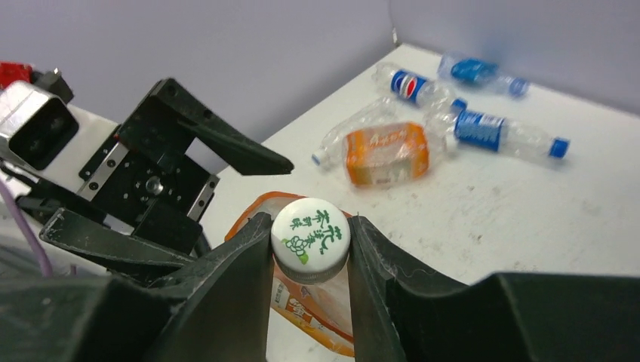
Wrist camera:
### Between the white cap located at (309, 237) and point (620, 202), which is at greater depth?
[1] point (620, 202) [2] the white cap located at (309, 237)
1

